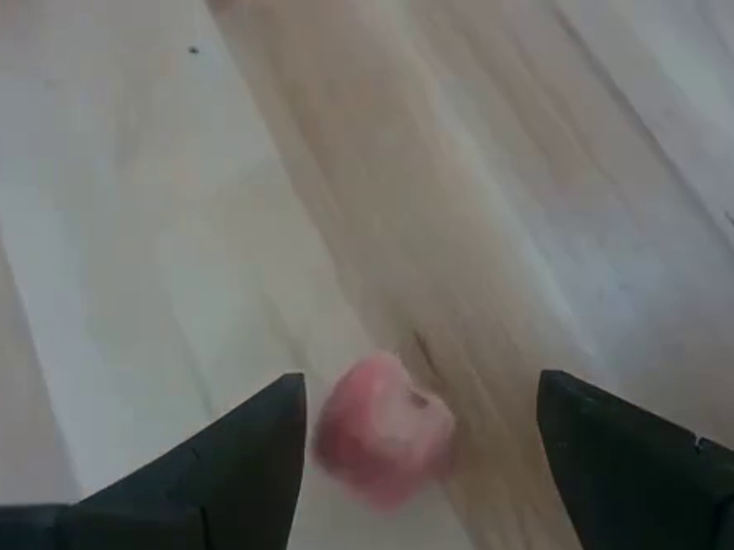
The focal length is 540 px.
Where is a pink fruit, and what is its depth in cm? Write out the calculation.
Location: (382, 432)
Edge pixels: (342, 480), (425, 391)
Apparent size = sqrt((425 - 342)**2 + (480 - 391)**2) = 122 px
Actual size ~ 2.5 cm
Distance = focal length * actual size / apparent size = 540 * 2.5 / 122 = 11.1 cm
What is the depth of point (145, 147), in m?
0.15
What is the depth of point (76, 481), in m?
0.14
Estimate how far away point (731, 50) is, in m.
0.12
